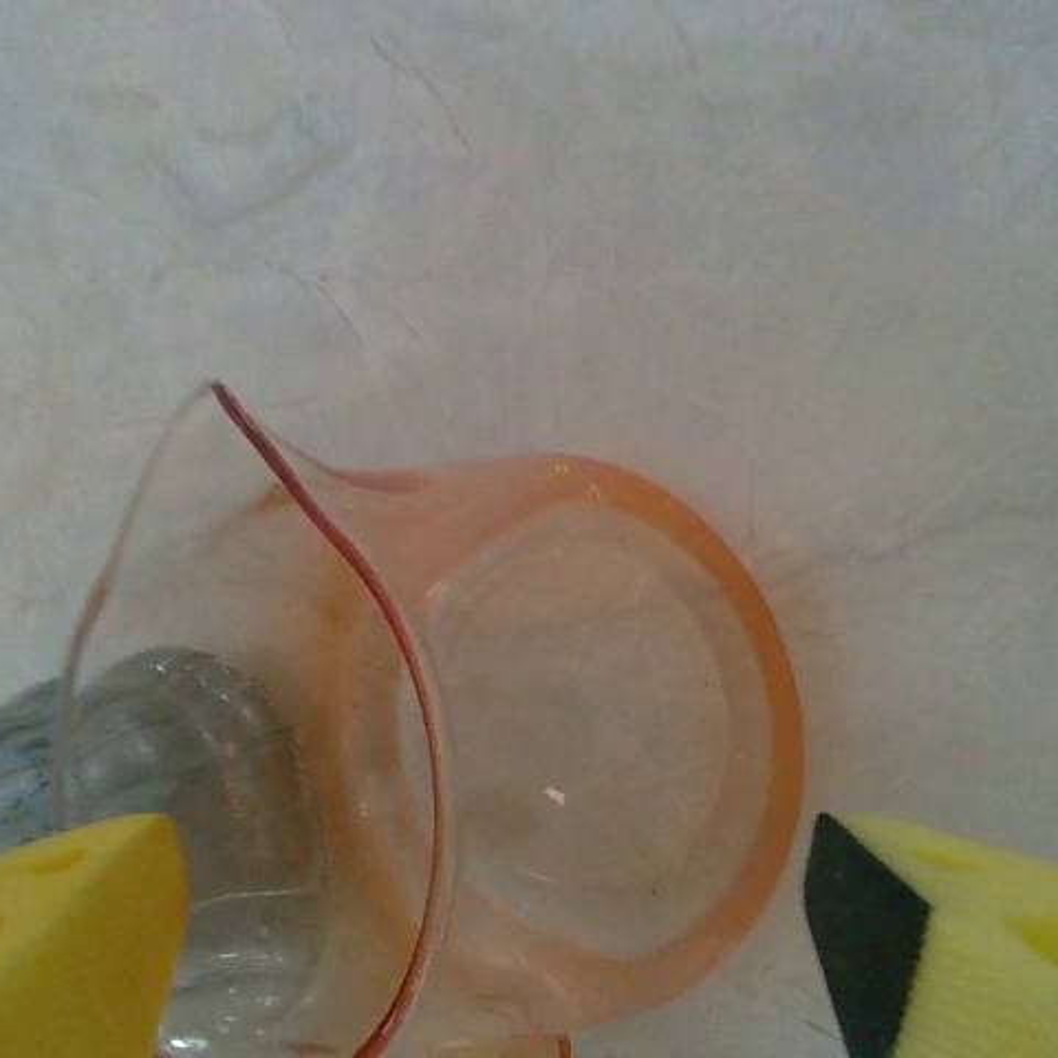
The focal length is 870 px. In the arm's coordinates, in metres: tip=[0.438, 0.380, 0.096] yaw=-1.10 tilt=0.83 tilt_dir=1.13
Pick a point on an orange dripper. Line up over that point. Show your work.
Orange dripper: at (605, 750)
Spot straight below the gripper: (736, 782)
Gap right in the picture ≈ -0.027 m
Gap up in the picture ≈ 0.005 m
Picture right, in the arm's axes = (cos(yaw), sin(yaw)) = (cos(-1.10), sin(-1.10)) = (0.454, -0.891)
Picture up, in the arm's axes = (-sin(yaw), cos(yaw)) = (0.891, 0.454)
Move = gap right × picture right + gap up × picture up = -0.027 × (0.454, -0.891) + 0.005 × (0.891, 0.454) = (-0.008, 0.026) m
Goal = tip + move = (0.438, 0.380) + (-0.008, 0.026) = (0.430, 0.406) m
Distance to move = √((-0.008)² + 0.026²) = 0.027 m
Already lined up (within 0.02 m)? 0.027 ≥ 0.02, so no
